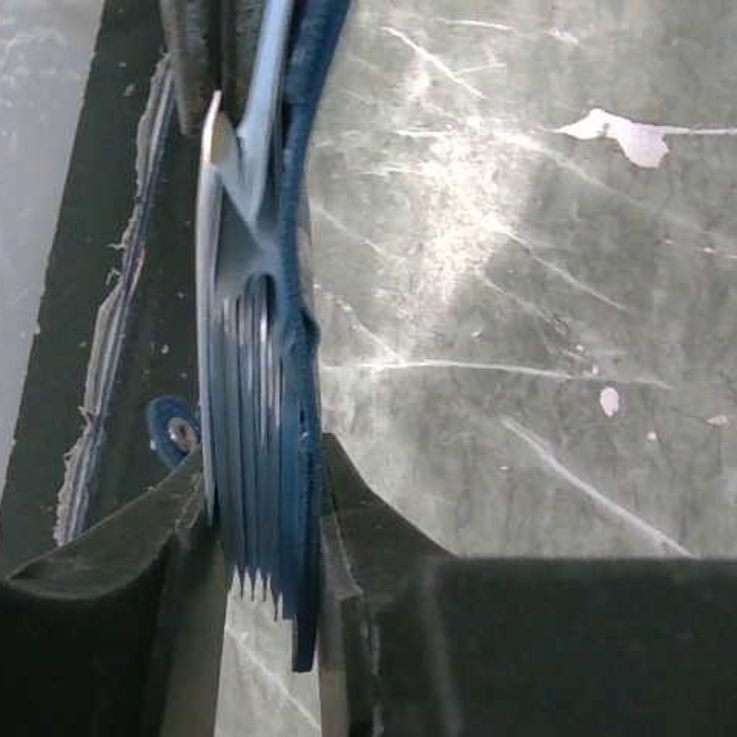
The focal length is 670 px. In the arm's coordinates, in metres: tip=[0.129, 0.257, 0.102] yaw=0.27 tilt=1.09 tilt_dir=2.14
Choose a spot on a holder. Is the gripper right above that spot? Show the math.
Holder: pixel (257, 369)
Spot straight below the gripper: (416, 453)
Error right in the picture ≈ 0.030 m, ignoring height (the point only appears left of the landing spot because of the viewpoint)
Error up in the picture ≈ 0.010 m
Picture right, in the arm's axes = (cos(yaw), sin(yaw)) = (cos(0.27), sin(0.27)) = (0.964, 0.267)
Picture up, in the arm's axes = (-sin(yaw), cos(yaw)) = (-0.267, 0.964)
Move = error right × picture right + error up × picture up = 0.030 × (0.964, 0.267) + 0.010 × (-0.267, 0.964) = (0.026, 0.018) m
Target = tip + move = (0.129, 0.257) + (0.026, 0.018) = (0.155, 0.275) m
Distance to move = √(0.026² + 0.018²) = 0.032 m
Lined up (within 0.02 m)? 0.032 ≥ 0.02, so no
